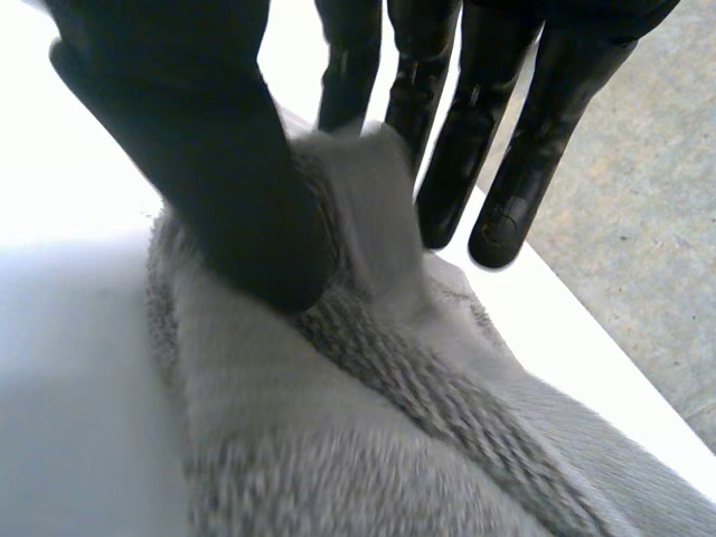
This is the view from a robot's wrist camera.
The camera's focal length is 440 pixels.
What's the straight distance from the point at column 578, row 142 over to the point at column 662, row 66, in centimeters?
13.9 cm
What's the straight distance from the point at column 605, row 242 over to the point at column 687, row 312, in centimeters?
13.4 cm
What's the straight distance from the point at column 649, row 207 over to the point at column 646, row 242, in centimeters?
4.8 cm
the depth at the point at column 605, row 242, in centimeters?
61.4 cm
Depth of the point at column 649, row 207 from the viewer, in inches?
23.0 in
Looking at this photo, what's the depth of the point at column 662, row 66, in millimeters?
611 mm
